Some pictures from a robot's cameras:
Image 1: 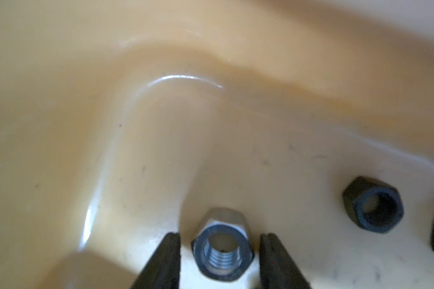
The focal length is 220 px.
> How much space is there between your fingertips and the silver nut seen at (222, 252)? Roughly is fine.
8 mm
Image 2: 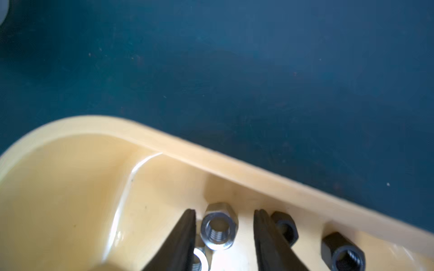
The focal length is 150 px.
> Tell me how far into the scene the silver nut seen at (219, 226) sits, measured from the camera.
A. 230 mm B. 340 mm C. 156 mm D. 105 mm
D. 105 mm
